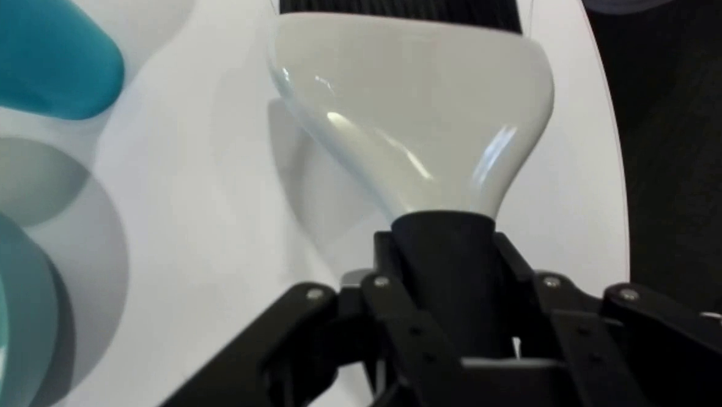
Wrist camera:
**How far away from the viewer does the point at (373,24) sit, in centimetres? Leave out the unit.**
17.4

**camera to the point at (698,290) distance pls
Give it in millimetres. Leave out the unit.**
1006

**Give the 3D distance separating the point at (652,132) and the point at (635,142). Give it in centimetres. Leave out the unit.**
4.3

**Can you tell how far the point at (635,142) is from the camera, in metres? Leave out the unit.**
1.046

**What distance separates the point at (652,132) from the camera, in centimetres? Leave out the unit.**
104.2

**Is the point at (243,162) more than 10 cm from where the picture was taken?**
Yes

